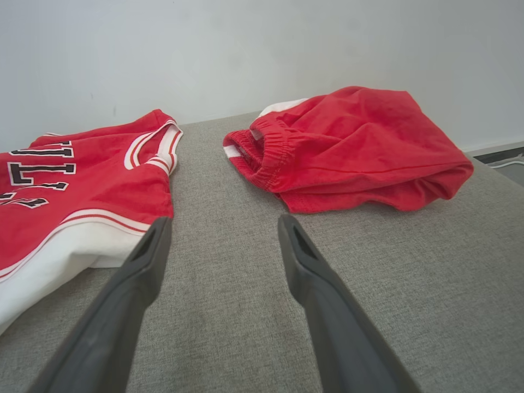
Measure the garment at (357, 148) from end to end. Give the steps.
Real size ≈ 18.7 cm
Edges: (225, 153), (455, 146)
Apparent size = sqrt((455 - 225)^2 + (153 - 146)^2) = 230 px
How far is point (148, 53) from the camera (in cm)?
48.4
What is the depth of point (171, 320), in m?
0.161
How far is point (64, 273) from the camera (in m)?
0.160
